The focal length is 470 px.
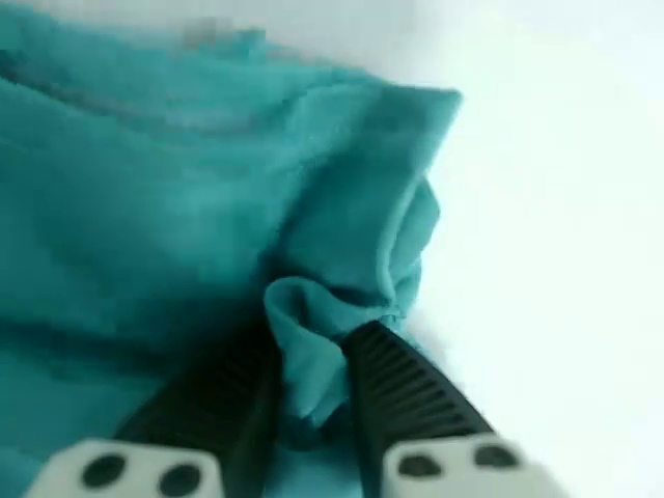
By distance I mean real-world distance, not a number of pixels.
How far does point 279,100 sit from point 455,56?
47 mm

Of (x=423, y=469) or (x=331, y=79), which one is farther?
(x=331, y=79)

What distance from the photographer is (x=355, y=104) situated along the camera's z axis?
0.116 m

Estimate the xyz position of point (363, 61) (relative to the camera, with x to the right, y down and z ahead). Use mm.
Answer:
(10, -46, 120)

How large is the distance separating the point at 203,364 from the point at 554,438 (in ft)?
0.407

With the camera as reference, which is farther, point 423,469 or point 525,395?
point 525,395

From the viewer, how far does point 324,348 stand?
11.1 centimetres

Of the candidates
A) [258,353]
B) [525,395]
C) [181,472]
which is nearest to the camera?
[181,472]

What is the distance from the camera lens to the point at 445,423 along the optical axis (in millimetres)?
87

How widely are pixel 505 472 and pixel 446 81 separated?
0.092 meters

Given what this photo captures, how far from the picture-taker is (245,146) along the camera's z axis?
0.115 m

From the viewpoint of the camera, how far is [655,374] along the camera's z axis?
147 millimetres

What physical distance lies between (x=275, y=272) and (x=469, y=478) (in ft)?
0.236

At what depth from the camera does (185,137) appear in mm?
113

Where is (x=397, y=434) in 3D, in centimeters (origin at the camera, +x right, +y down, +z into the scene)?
(1.3, 3.5, 8.5)

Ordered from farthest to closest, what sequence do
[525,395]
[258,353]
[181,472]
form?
[525,395] > [258,353] > [181,472]

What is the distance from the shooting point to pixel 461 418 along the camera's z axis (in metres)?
0.088

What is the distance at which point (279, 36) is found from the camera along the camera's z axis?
119 mm

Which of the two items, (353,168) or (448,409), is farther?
(353,168)

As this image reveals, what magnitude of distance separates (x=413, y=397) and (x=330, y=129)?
2.59 inches

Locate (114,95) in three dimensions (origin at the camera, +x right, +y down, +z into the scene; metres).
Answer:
(-0.050, -0.034, 0.111)

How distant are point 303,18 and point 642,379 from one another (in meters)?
0.148

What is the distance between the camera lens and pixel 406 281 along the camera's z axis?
0.425 ft
